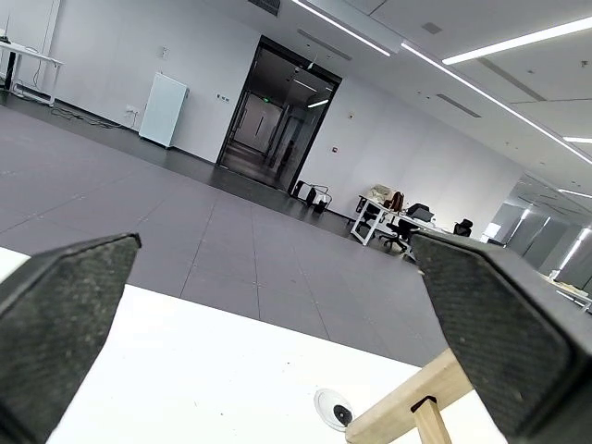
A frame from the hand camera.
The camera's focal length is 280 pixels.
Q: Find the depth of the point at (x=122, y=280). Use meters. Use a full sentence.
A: The distance from the camera to the point at (x=122, y=280) is 0.088 m.
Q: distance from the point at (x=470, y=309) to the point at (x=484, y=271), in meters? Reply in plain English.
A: Straight-line distance, the point at (x=470, y=309) to the point at (x=484, y=271): 0.011 m.
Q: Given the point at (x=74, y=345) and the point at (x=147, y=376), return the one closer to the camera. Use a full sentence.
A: Of the point at (x=74, y=345) and the point at (x=147, y=376), the camera is closer to the point at (x=74, y=345).
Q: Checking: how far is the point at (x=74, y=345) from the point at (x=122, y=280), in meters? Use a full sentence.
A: In the real scene, the point at (x=74, y=345) and the point at (x=122, y=280) are separated by 0.024 m, point to point.
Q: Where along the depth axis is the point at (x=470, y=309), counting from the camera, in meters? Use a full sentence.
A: The camera's distance to the point at (x=470, y=309) comes out to 0.067 m.
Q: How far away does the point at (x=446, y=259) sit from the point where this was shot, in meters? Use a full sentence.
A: The camera is separated from the point at (x=446, y=259) by 0.076 m.
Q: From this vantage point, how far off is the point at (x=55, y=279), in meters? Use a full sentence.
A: In this image, the depth of the point at (x=55, y=279) is roughly 0.061 m.
